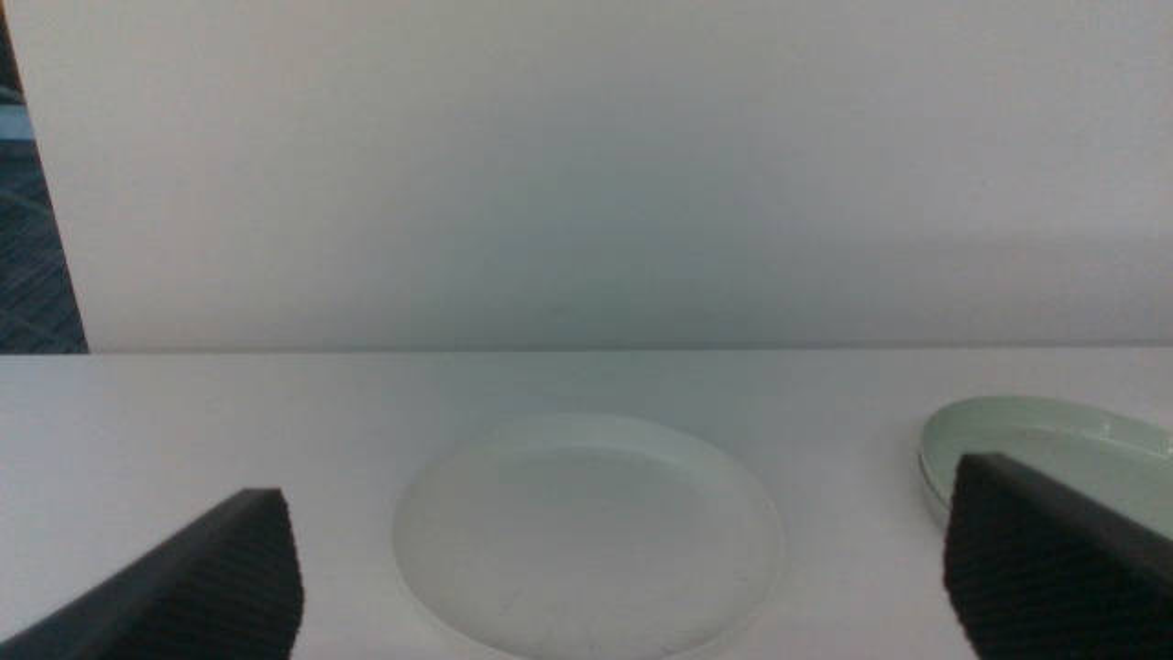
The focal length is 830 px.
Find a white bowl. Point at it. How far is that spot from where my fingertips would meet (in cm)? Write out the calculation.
Where the fingertips would meet: pixel (621, 533), depth ~ 11.9 cm
White bowl: pixel (587, 532), depth ~ 41.1 cm
Forward = object depth - fingertip depth = 41.1 - 11.9 = 29.2 cm
Right of the fingertips ~ -0.8 cm
Down from the fingertips ~ 7.0 cm
Straight-line distance = sqrt(forward**2 + right**2 + down**2) = sqrt(29.2**2 + (-0.8)**2 + 7.0**2) = 30.0 cm
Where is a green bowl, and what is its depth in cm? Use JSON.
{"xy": [1054, 440], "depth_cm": 50.8}
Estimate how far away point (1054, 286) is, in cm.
67.7
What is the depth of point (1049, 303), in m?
0.683
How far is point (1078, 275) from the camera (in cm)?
67.4
